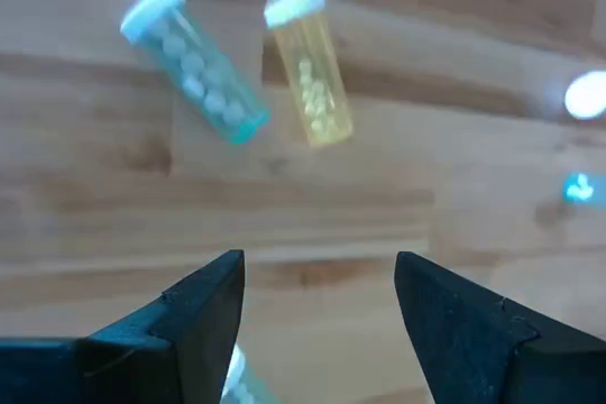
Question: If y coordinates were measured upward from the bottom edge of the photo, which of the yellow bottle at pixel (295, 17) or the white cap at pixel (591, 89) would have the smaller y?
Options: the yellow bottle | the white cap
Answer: the white cap

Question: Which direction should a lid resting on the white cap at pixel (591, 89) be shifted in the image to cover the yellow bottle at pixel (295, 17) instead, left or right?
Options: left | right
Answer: left

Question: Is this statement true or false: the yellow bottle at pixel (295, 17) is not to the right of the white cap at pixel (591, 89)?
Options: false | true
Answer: true

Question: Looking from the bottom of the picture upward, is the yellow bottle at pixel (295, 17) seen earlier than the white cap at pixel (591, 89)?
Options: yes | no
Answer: no

